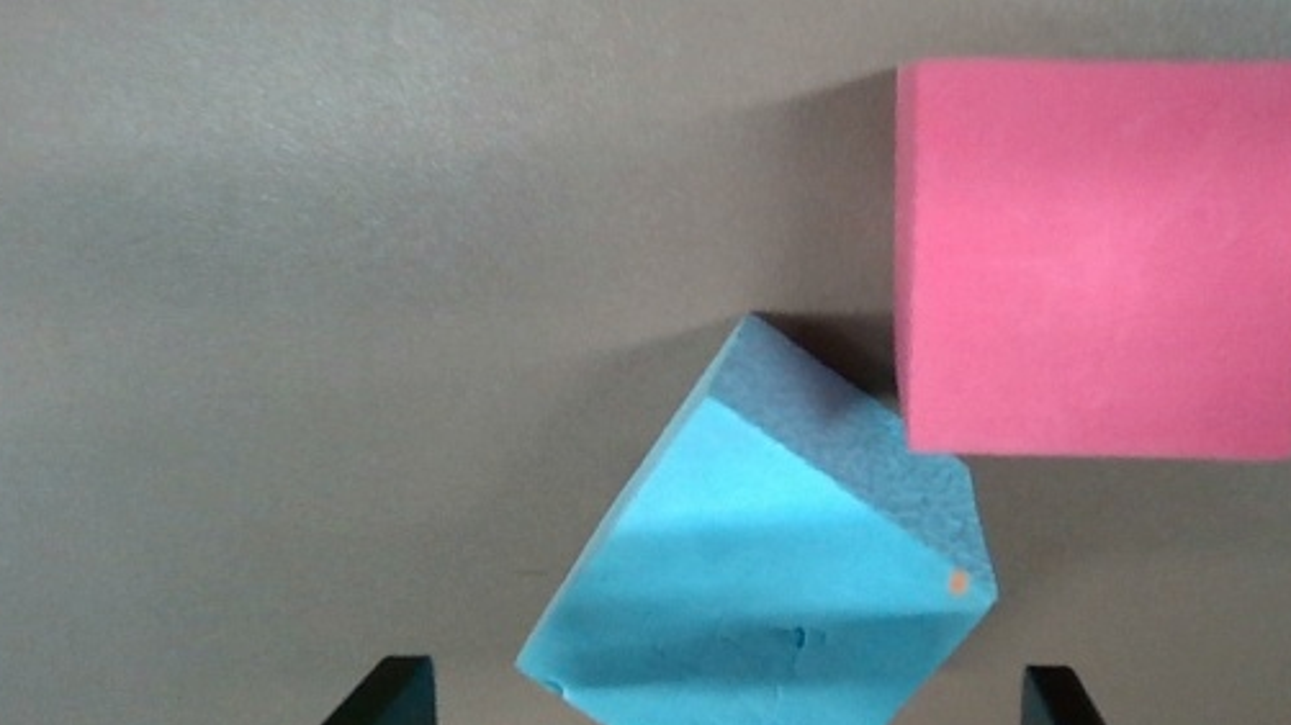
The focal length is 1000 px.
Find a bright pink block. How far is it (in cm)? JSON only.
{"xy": [1112, 222], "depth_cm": 14.2}
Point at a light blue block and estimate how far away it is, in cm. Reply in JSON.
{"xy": [788, 569], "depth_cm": 16.2}
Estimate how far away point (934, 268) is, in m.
0.146
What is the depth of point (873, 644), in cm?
16.4
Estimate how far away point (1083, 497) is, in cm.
21.7
